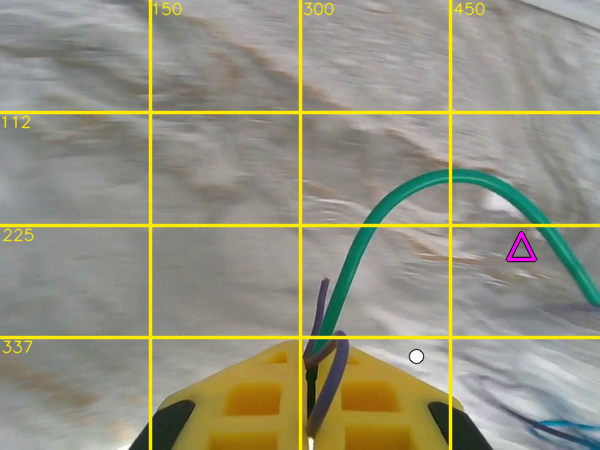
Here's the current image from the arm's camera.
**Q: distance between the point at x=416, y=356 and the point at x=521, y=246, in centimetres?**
roughly 7.5 cm

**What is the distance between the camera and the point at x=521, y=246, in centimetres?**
roughly 17.4 cm

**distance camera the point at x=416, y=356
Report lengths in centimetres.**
roughly 15.4 cm

